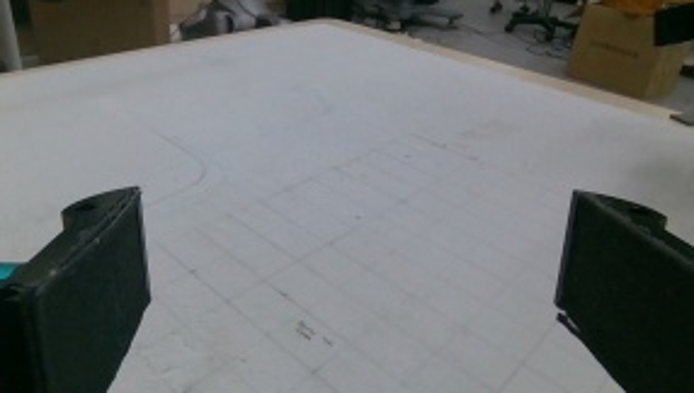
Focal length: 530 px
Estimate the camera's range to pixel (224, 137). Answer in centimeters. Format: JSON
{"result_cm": 33.2}
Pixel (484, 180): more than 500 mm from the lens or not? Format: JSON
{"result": false}
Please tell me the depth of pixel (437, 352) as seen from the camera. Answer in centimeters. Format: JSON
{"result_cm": 19.6}
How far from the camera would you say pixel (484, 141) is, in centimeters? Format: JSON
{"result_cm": 36.8}
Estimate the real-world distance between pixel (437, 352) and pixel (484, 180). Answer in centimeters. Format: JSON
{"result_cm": 14.6}
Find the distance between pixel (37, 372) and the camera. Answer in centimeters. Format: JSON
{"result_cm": 6.1}
